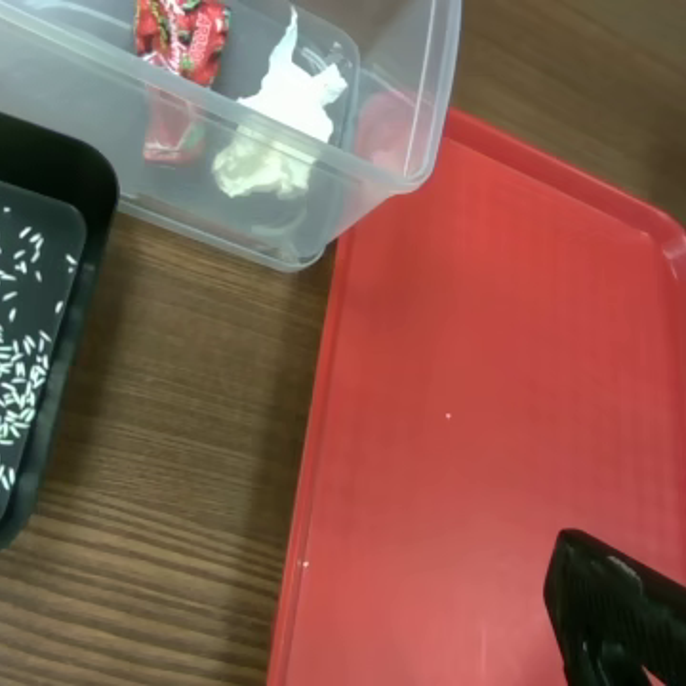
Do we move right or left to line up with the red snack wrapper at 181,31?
Hmm, left.
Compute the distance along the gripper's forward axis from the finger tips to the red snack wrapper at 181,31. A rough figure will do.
The red snack wrapper at 181,31: 0.33 meters.
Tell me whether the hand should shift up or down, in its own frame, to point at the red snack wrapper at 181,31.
It's up in the gripper's frame.
